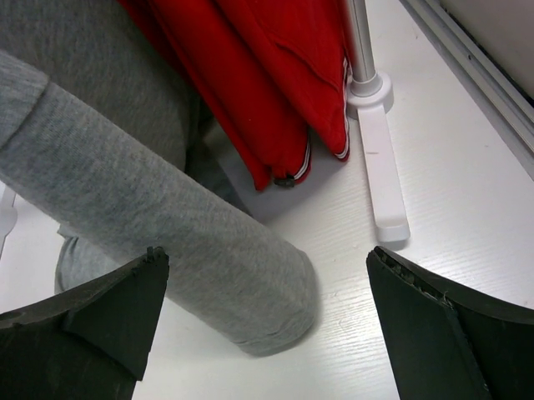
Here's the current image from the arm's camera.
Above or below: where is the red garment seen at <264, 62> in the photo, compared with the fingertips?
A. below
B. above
B.

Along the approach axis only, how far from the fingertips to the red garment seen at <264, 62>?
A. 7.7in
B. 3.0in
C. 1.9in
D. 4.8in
D.

